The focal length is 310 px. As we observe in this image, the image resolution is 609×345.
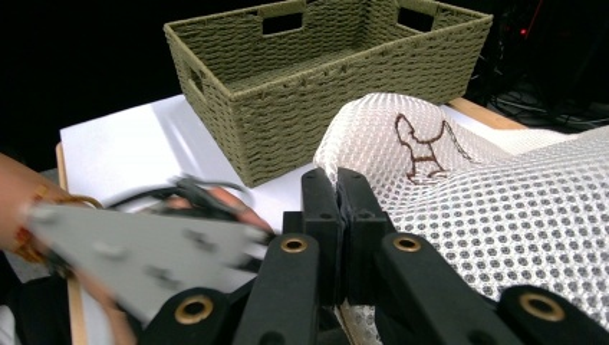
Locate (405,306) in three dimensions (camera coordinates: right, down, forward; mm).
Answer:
(19, 25, 58)

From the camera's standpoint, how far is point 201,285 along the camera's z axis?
13.4 cm

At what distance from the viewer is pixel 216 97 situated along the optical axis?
0.327 meters

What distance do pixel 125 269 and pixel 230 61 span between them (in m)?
0.452

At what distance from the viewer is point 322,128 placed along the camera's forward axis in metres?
0.363

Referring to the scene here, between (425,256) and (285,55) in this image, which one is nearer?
(425,256)

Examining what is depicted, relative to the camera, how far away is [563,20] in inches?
53.78

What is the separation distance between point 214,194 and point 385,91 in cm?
28.2

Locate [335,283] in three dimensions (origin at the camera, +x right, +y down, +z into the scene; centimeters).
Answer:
(0.8, 2.9, 8.2)

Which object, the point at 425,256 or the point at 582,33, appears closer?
the point at 425,256

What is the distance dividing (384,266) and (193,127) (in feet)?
1.418

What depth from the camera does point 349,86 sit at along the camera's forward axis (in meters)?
0.350

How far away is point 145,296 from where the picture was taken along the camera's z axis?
0.401ft

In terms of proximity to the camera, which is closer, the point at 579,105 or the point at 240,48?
the point at 240,48

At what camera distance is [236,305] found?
2.40 inches

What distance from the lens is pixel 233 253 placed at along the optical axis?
14.3 cm

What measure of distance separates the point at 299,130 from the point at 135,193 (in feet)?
0.659
